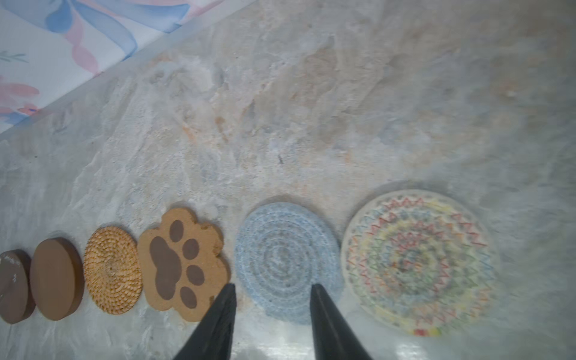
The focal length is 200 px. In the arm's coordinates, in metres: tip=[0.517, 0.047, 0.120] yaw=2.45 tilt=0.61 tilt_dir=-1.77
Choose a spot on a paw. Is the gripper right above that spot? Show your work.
Paw: pixel (184, 270)
Going straight down, the gripper lands at: (303, 244)
Offset right in the image ≈ -0.133 m
Offset up in the image ≈ -0.036 m
Image right, in the arm's axes = (cos(yaw), sin(yaw)) = (cos(2.45), sin(2.45)) = (-0.770, 0.638)
Image up, in the arm's axes = (-sin(yaw), cos(yaw)) = (-0.638, -0.770)
Move = offset right × image right + offset up × image up = -0.133 × (-0.770, 0.638) + (-0.036) × (-0.638, -0.770) = (0.125, -0.057) m
Target = tip + move = (0.517, 0.047) + (0.125, -0.057) = (0.642, -0.010) m
Distance to move = √(0.125² + (-0.057)²) = 0.137 m
Lined up (within 0.02 m)? 0.137 ≥ 0.02, so no
